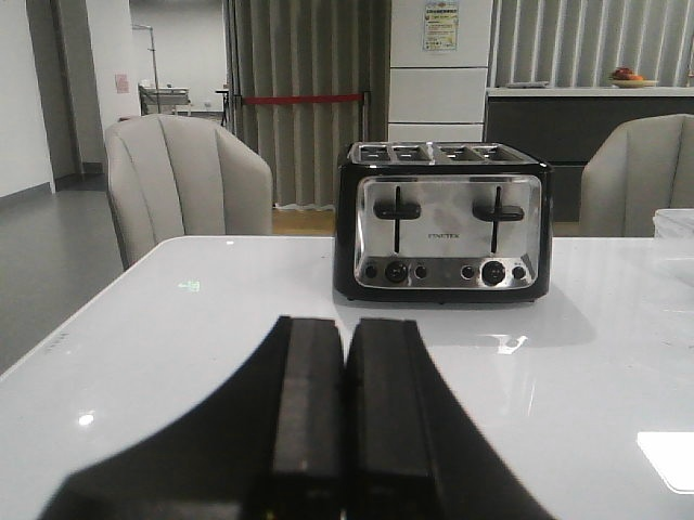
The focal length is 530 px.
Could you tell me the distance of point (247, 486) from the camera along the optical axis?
0.062m

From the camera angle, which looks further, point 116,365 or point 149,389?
point 116,365

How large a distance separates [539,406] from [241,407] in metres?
0.428

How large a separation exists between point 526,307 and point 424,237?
155mm

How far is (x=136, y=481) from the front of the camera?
6.0 centimetres

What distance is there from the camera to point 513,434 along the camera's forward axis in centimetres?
41.6

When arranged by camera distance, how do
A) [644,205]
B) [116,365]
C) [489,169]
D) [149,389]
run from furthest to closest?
[644,205] → [489,169] → [116,365] → [149,389]

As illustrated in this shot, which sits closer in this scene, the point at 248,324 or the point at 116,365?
the point at 116,365

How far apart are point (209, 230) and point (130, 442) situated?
1182 mm

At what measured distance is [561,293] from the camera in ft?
2.248

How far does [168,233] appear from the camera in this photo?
4.895 ft

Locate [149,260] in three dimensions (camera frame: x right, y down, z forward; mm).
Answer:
(-298, 33, 805)

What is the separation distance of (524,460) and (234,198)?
1.286 m

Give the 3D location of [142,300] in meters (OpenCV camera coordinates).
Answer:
(-0.253, 0.077, 0.664)

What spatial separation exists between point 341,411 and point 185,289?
2.132 feet

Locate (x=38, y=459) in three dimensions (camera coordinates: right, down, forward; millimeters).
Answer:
(-224, 161, 391)

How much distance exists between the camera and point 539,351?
544mm

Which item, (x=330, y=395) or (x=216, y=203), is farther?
(x=216, y=203)

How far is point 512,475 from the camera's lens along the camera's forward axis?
0.238ft

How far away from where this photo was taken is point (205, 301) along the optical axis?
0.661 meters

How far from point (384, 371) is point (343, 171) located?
52.6 centimetres

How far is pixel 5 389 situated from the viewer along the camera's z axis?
476 mm

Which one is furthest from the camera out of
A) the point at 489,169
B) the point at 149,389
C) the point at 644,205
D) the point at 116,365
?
the point at 644,205
